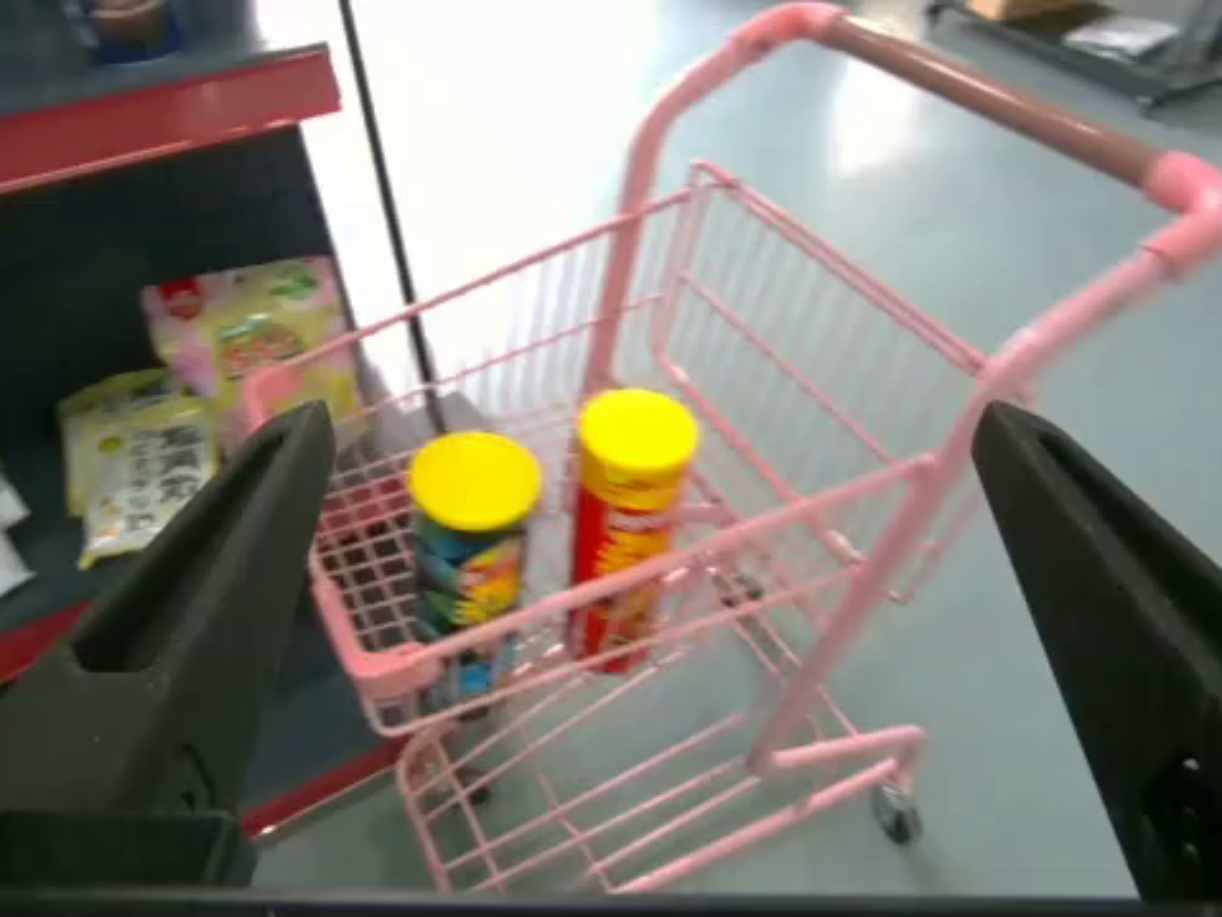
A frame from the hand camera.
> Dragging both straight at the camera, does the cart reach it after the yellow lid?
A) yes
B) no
A) yes
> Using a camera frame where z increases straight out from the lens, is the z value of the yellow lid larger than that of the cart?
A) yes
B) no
B) no
